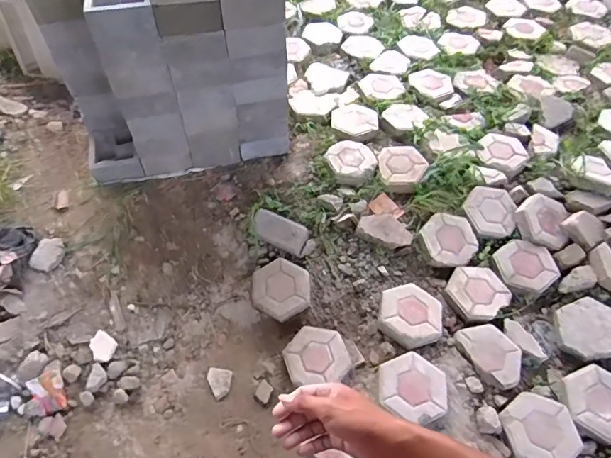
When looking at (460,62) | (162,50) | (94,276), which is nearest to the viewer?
(162,50)

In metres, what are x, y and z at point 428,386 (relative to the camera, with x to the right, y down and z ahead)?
(0.370, 0.480, 1.409)

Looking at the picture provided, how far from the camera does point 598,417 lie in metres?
1.425

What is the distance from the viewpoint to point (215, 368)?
1.502 metres

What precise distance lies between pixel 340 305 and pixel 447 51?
4.795ft

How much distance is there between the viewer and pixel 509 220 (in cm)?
175.9

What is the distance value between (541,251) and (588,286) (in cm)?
19.2

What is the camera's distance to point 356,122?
1.971 meters

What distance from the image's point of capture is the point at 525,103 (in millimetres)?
2070

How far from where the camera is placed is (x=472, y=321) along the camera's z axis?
157.8cm

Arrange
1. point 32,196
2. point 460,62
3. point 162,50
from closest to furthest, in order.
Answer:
1. point 162,50
2. point 32,196
3. point 460,62

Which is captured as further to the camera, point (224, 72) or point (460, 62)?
point (460, 62)

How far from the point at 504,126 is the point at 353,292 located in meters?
1.035

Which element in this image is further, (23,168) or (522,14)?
(522,14)

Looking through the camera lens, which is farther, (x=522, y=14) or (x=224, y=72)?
(x=522, y=14)

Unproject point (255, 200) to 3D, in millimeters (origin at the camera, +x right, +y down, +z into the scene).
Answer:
(-193, -108, 1740)

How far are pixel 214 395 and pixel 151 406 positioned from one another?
20.6cm

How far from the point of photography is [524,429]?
1378 mm

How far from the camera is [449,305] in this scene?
161.8 centimetres

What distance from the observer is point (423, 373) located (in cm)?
142.9

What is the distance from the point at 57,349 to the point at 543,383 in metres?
1.604

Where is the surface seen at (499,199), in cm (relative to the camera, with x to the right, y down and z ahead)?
(73.8, -11.3, 178.8)

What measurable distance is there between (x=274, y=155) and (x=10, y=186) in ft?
3.599
